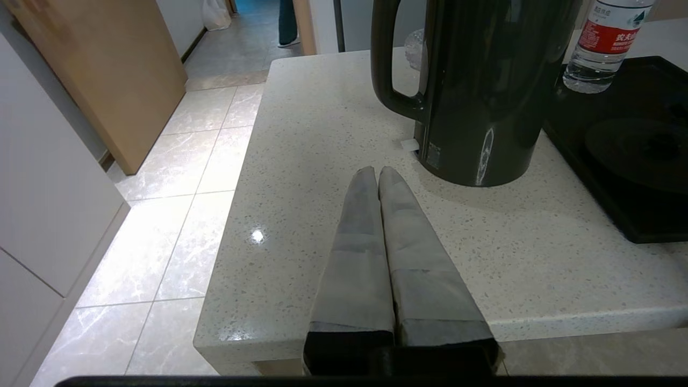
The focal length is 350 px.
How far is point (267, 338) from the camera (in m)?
0.294
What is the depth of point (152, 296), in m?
1.395
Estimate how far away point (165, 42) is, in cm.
271.8
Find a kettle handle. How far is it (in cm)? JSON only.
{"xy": [402, 104], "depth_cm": 37.9}
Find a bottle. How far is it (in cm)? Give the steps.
Position in the image: (617, 16)
Endpoints: (582, 30), (627, 51)
Size in the image = √((627 − 582)² + (51 − 30)²) = 50 px
Physical size ≈ 6.6 cm
Depth = focal length × physical size ÷ size in the image = 350 × 6.6 ÷ 50 = 46.2 cm
